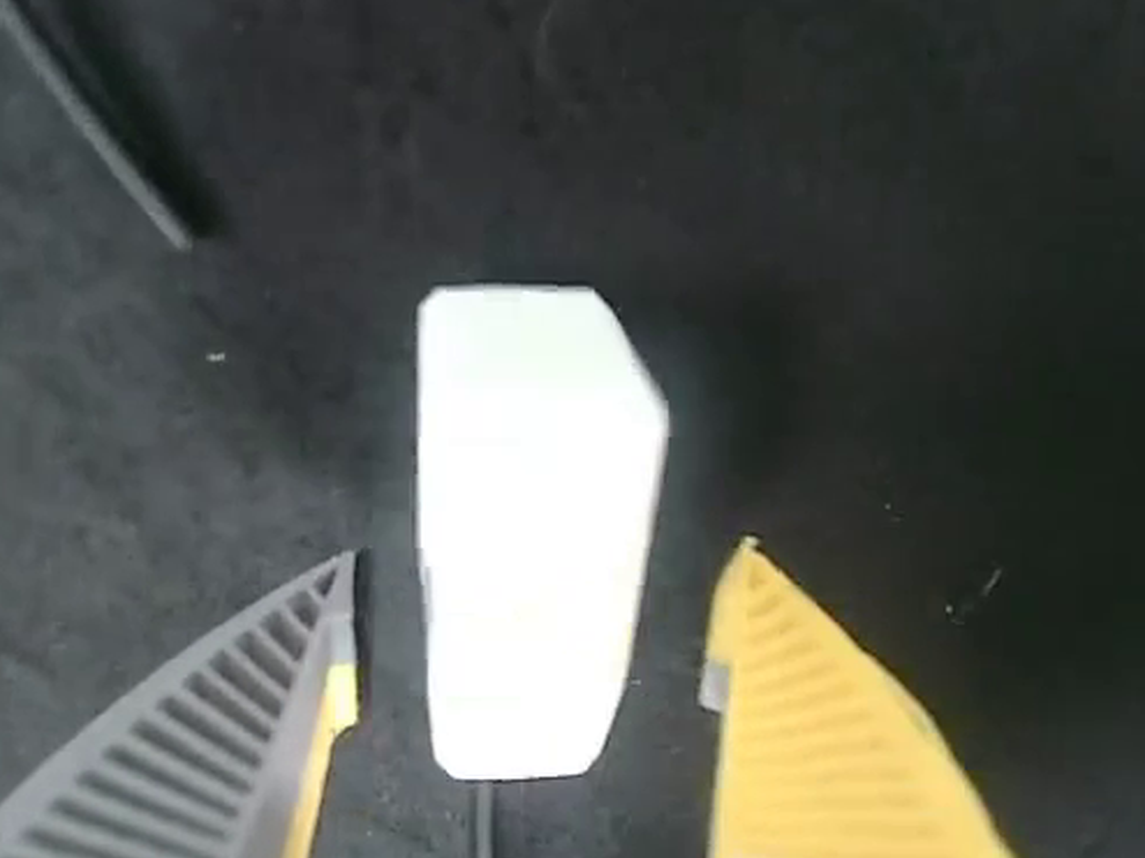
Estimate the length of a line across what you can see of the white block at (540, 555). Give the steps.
True span ≈ 5.7 cm
Edge pixels: (538, 776), (544, 288)
Span in pixels = √((544 - 538)² + (776 - 288)²) = 488 px
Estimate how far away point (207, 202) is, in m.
0.122
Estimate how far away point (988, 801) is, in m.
0.145
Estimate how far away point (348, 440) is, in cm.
13.2
